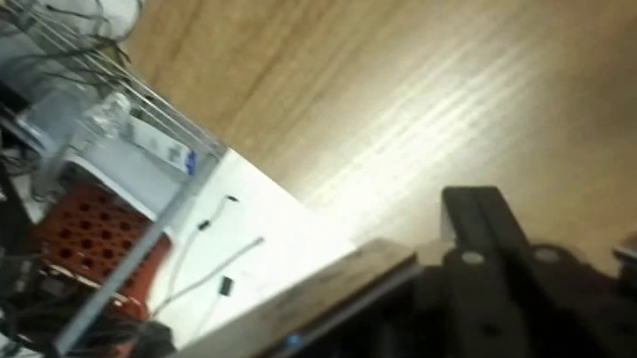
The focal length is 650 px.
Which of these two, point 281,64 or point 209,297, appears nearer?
point 281,64

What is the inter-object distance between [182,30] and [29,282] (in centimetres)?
138.3

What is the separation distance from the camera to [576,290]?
0.113 meters

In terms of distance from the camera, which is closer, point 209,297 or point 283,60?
point 283,60

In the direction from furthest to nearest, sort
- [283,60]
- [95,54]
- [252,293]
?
[252,293], [95,54], [283,60]

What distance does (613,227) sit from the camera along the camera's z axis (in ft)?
0.777

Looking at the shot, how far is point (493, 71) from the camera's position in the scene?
216 mm

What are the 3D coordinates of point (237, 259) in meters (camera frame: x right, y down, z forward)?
(-0.219, 0.220, 1.789)

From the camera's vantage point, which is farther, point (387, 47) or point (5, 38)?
point (5, 38)

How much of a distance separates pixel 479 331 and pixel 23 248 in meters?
1.547

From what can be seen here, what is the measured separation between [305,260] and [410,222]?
1378 mm

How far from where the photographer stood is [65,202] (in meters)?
1.573

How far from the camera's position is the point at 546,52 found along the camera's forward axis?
0.660 ft

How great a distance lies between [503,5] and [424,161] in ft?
0.266

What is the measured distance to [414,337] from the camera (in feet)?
0.393

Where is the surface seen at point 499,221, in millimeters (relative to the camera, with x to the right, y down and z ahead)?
(41, 10, 144)

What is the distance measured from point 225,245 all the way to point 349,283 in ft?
5.507

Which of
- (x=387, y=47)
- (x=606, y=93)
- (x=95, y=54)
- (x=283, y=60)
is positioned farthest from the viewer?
(x=95, y=54)

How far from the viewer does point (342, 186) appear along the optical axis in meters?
0.299

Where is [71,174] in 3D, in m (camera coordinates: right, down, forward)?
(-0.586, -0.012, 1.597)

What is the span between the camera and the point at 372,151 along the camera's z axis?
0.895 feet

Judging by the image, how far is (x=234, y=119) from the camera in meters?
0.302

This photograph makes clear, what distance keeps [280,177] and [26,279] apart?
1348 millimetres
